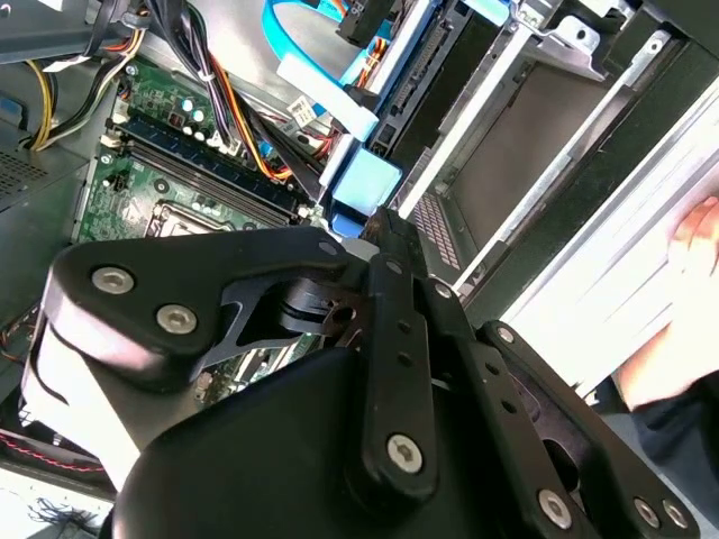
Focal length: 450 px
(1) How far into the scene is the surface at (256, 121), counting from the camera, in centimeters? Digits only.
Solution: 27.1
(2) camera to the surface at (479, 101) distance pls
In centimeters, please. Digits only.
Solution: 18.1
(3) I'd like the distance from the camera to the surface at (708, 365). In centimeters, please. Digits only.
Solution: 44.2
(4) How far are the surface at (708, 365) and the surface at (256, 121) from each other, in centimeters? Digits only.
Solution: 48.5
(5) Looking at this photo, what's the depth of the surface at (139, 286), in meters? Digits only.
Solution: 0.073
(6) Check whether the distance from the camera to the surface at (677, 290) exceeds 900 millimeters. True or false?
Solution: false
